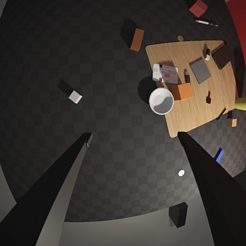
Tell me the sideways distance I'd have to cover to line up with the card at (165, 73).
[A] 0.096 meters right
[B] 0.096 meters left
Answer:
[A] 0.096 meters right
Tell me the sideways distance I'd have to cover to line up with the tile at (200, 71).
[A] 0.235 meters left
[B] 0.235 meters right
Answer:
[B] 0.235 meters right
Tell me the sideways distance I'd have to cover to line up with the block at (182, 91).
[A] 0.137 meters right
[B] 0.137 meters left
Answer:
[A] 0.137 meters right
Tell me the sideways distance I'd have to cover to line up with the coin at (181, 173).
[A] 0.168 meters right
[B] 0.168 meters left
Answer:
[A] 0.168 meters right
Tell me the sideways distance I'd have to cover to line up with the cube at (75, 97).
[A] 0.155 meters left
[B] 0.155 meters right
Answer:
[A] 0.155 meters left
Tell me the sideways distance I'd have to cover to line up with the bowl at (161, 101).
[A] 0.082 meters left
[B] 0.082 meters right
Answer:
[B] 0.082 meters right
